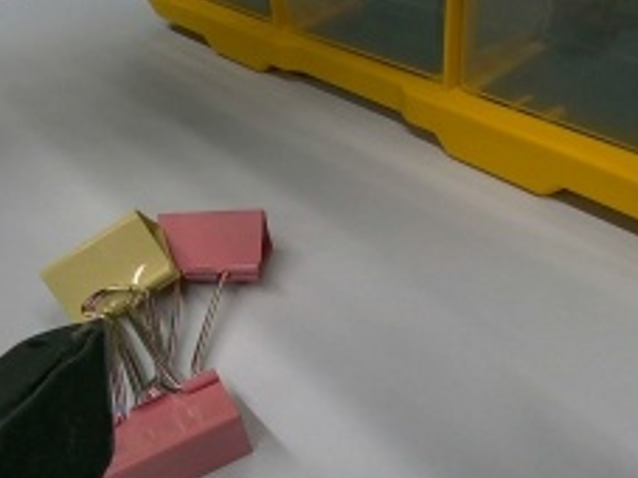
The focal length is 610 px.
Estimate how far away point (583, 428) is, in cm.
17.1
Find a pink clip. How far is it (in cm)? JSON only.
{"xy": [217, 240], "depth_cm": 22.4}
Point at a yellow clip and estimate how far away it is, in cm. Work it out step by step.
Location: (119, 260)
Edge pixels: (64, 302), (164, 239)
Apparent size = sqrt((164 - 64)^2 + (302 - 239)^2) = 118 px
Real size: about 4.1 cm
Distance from the camera = focal length * real size / apparent size = 610 * 4.1 / 118 = 21.2 cm
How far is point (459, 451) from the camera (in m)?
0.171
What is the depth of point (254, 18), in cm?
35.2
